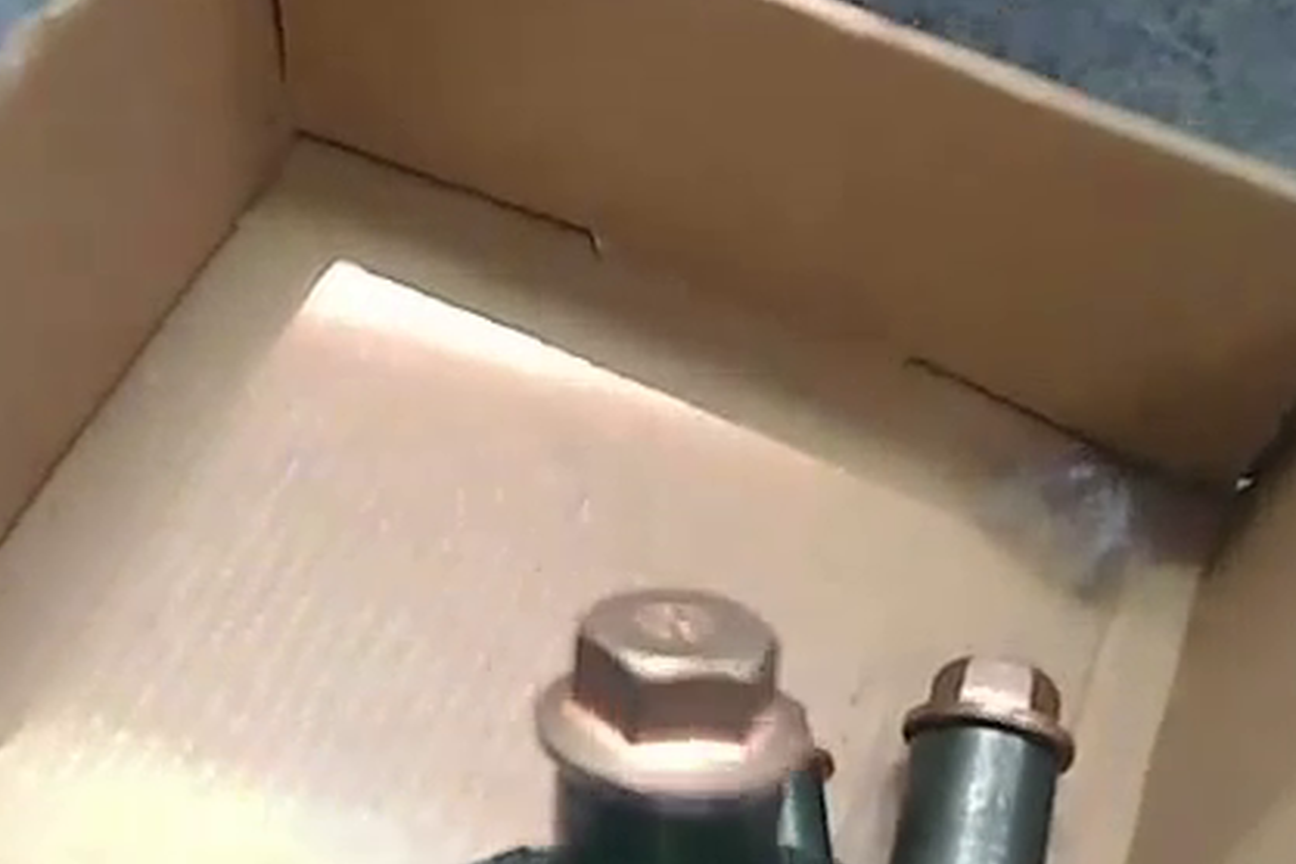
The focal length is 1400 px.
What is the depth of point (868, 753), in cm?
18.0
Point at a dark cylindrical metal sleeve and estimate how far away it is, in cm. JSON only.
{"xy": [968, 856], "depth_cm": 15.7}
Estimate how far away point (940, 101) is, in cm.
16.7
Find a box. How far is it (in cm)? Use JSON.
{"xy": [424, 262], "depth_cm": 20.7}
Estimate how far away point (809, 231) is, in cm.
19.2
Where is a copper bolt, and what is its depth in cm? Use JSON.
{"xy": [672, 707], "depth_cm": 9.7}
